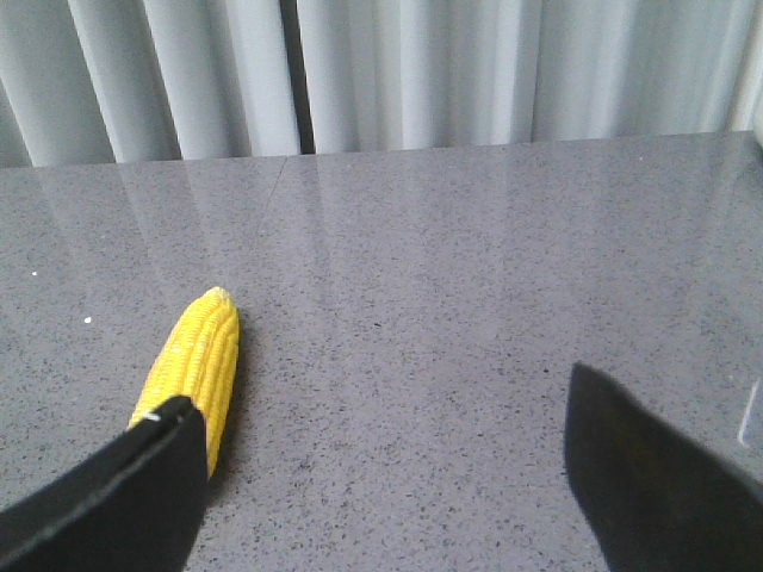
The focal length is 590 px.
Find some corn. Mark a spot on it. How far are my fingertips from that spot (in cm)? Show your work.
Where the fingertips would meet: at (393, 433), depth: about 11.7 cm
Corn: at (194, 366), depth: about 34.6 cm
Forward = object depth - fingertip depth = 34.6 - 11.7 = 22.9 cm
Right of the fingertips: about -11.1 cm
Down from the fingertips: about 2.4 cm
Straight-line distance = sqrt(forward^2 + right^2 + down^2) = sqrt(22.9^2 + (-11.1)^2 + 2.4^2) = 25.6 cm
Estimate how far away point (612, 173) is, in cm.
64.7
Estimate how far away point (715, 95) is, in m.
0.723
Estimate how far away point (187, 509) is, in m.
0.105
